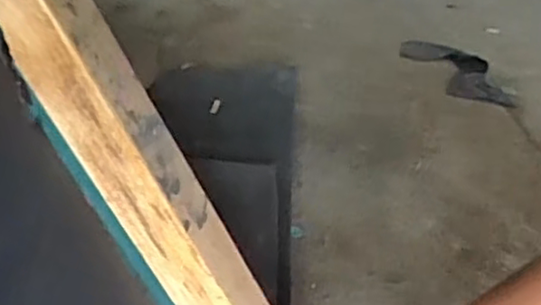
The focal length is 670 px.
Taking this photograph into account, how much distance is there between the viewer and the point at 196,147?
33.95 inches

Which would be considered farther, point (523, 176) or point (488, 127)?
point (488, 127)

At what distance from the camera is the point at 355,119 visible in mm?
987

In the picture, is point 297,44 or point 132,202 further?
point 297,44

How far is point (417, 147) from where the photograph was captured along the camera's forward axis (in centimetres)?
95.4

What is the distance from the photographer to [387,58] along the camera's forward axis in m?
1.25

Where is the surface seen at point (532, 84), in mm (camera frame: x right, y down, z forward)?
(478, -124, 1217)

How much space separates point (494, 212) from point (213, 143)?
368 mm

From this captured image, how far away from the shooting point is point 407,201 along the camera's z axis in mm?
834

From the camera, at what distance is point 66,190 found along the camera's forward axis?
1.135 feet

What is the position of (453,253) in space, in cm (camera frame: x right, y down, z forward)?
(21.2, 11.7, 77.2)

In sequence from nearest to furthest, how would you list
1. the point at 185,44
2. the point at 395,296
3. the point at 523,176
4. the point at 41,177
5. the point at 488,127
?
the point at 41,177
the point at 395,296
the point at 523,176
the point at 488,127
the point at 185,44

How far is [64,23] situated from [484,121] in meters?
0.87

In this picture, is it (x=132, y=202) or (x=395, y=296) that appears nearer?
(x=132, y=202)

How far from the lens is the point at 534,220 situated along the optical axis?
82.7 centimetres

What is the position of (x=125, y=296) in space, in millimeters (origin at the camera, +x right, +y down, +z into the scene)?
(-79, 79, 365)

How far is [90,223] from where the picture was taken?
0.36 m

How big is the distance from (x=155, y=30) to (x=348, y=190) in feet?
1.89

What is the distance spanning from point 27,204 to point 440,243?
1.855 feet

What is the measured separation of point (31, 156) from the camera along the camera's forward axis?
1.077 ft

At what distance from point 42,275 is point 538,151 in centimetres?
85.5

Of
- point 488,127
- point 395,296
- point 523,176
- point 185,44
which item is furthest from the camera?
point 185,44

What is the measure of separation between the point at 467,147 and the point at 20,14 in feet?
2.61
